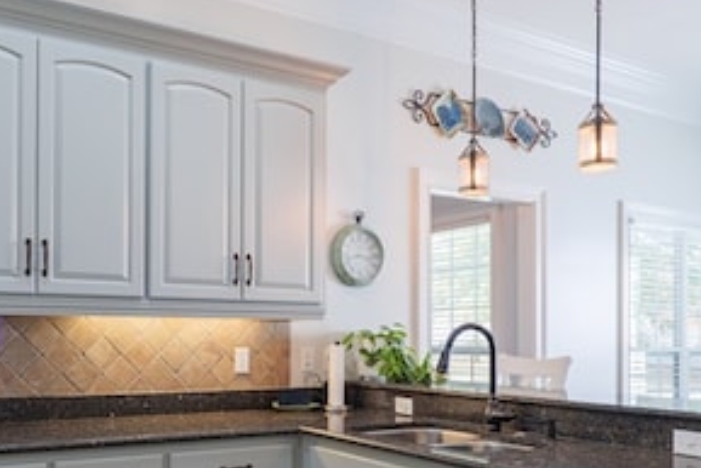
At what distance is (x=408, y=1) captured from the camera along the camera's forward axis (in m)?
4.20

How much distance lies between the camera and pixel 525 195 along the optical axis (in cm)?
463

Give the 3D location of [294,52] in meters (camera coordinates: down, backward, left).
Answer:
(-0.86, -3.85, 0.28)

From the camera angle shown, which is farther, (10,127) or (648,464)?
(10,127)

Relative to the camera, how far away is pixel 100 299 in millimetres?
2751

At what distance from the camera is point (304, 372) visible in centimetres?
362

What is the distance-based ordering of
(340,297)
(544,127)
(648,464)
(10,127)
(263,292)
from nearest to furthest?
(648,464) < (10,127) < (263,292) < (340,297) < (544,127)

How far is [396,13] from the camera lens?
419cm

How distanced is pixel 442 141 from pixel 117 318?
6.85 ft

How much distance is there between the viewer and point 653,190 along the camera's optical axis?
5.42 m

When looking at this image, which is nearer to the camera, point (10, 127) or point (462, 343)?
point (10, 127)

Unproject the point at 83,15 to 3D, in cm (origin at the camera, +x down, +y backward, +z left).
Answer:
(-77, -280, 96)

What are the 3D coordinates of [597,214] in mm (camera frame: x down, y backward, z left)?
(-99, -5031, -1556)

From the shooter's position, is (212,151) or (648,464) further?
(212,151)

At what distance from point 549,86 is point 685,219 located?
5.11ft

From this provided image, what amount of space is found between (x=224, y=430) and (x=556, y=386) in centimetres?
188

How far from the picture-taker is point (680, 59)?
5226 mm

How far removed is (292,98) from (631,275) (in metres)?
2.93

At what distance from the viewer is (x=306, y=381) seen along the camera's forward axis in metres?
3.62

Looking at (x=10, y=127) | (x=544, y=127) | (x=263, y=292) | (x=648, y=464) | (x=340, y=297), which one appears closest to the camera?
(x=648, y=464)

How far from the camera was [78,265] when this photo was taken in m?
2.71

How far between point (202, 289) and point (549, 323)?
8.06 feet

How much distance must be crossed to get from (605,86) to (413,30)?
1619 mm
